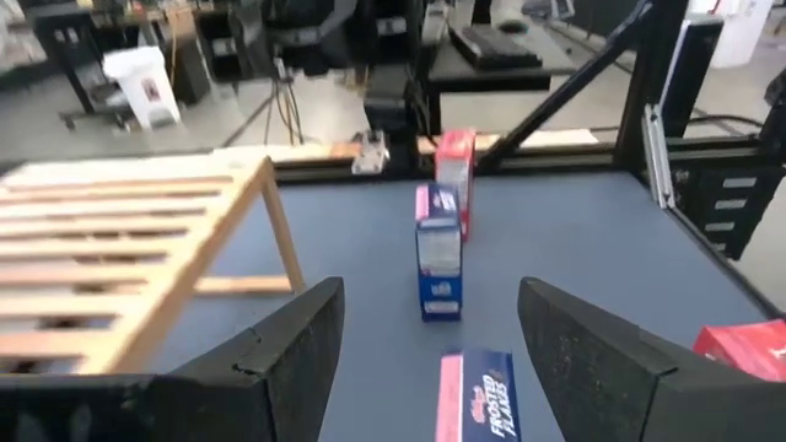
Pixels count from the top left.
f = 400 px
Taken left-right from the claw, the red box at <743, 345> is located 7 in to the right.
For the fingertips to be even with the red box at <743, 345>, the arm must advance 3 in.
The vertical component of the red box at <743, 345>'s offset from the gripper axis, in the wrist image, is 3 in down.
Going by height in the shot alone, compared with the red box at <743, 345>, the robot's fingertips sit higher.
